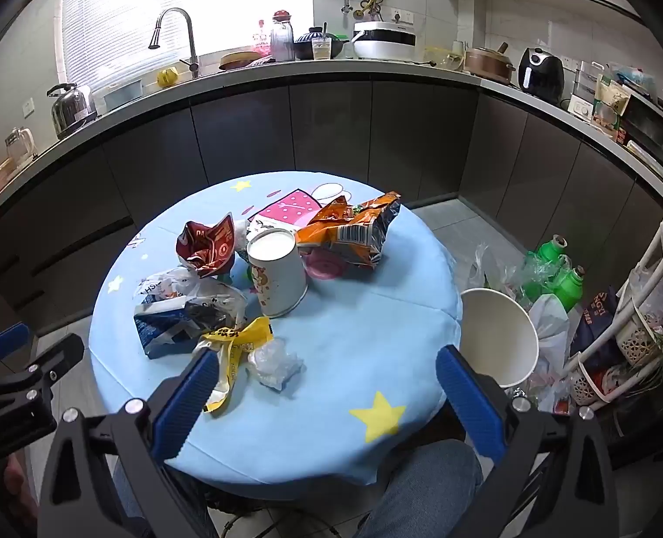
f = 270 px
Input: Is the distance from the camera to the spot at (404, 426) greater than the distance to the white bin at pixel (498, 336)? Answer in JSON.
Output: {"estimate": false}
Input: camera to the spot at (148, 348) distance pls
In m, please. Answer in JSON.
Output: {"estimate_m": 0.253}
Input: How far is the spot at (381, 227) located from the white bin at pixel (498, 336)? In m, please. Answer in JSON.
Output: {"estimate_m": 0.382}
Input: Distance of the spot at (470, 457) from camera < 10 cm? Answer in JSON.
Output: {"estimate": false}
